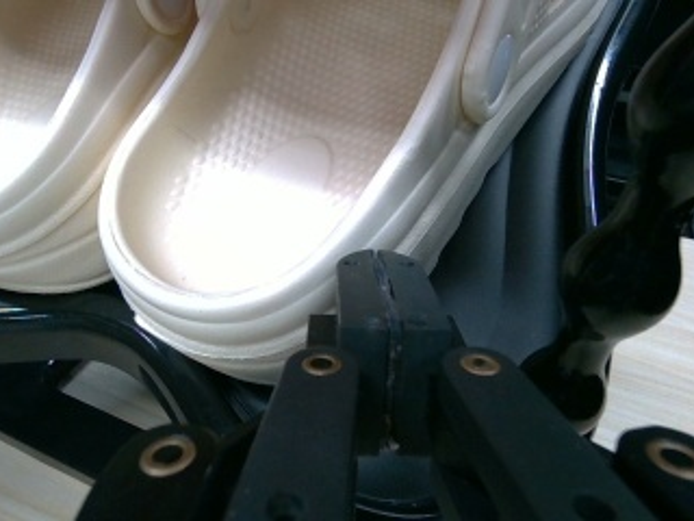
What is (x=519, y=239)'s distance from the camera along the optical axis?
0.15 meters

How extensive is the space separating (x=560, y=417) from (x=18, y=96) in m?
0.19

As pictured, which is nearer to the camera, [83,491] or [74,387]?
[83,491]

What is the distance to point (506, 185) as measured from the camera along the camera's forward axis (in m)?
0.16

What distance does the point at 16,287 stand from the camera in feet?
0.48

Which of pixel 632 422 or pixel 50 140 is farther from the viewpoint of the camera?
pixel 632 422

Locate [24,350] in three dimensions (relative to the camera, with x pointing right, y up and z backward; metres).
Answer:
(-0.108, -0.030, -0.154)

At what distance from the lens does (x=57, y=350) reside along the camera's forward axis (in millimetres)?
154

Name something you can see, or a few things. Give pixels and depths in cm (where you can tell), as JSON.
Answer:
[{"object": "clogs", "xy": [289, 163]}, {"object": "like beaded post", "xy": [658, 218], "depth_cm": 6.4}]

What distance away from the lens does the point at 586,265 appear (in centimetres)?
7.2

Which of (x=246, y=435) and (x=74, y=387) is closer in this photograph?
(x=246, y=435)

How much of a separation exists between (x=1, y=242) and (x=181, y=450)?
0.11m

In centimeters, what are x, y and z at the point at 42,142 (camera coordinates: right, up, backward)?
(-8.2, 3.2, -12.4)

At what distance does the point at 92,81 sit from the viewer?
133 millimetres

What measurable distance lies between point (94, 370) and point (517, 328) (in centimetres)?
23.7

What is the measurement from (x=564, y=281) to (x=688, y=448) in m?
0.03

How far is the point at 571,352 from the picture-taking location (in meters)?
0.07

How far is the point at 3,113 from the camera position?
15.8 cm
